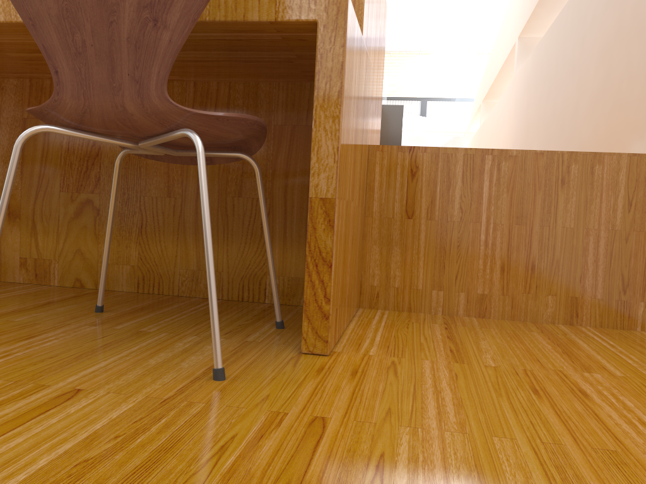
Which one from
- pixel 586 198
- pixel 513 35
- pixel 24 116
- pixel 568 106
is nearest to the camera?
pixel 586 198

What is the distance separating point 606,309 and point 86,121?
3.91 feet

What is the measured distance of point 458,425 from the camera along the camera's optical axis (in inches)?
26.3

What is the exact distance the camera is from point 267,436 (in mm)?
607

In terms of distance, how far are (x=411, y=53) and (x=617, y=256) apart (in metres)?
7.71

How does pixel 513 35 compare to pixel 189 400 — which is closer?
pixel 189 400

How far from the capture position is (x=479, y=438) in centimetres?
63

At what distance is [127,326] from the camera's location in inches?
43.2

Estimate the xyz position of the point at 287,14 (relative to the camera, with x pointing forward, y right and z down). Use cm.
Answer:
(93, -6, -38)

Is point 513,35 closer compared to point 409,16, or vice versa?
point 513,35

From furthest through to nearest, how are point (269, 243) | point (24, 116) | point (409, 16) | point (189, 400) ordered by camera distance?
point (409, 16) → point (24, 116) → point (269, 243) → point (189, 400)

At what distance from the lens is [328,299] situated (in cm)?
94

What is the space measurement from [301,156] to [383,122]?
8.52ft

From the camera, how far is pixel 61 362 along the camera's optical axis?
83cm

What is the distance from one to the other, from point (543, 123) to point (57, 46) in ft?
8.12

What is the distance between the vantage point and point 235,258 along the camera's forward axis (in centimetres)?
144

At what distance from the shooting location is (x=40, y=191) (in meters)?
1.52

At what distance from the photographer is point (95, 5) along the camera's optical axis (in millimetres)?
809

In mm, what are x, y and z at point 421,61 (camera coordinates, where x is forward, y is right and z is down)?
(8418, 1476, -2720)

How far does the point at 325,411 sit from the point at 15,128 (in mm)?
1294

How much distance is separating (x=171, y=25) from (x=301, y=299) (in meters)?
0.78

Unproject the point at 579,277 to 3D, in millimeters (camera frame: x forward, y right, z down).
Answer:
(1337, 613, 85)

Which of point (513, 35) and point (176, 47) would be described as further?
point (513, 35)
